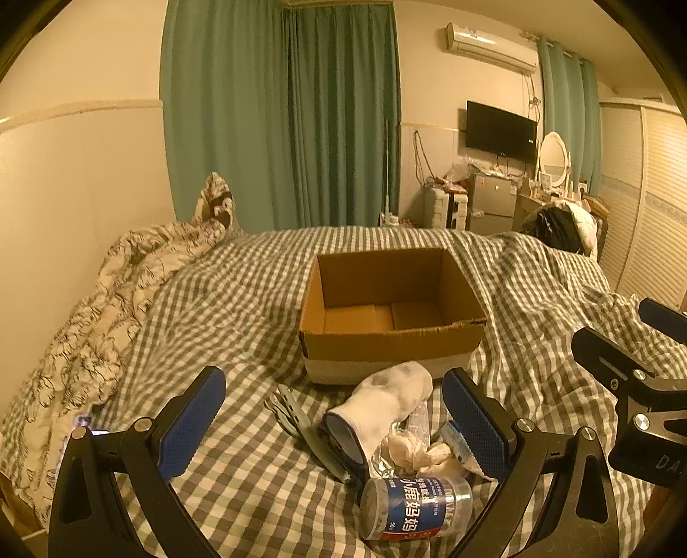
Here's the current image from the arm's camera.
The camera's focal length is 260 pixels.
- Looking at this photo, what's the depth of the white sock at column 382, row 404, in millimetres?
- Looks like 232 mm.
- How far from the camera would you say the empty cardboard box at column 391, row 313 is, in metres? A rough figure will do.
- Maybe 0.45 m.
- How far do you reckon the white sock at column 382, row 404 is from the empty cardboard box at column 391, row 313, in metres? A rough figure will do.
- About 0.23 m, straight-line.
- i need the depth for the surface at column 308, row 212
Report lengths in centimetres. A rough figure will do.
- 237 cm, roughly.
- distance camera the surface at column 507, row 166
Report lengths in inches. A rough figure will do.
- Approximately 71 in.
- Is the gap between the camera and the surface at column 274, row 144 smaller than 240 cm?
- yes
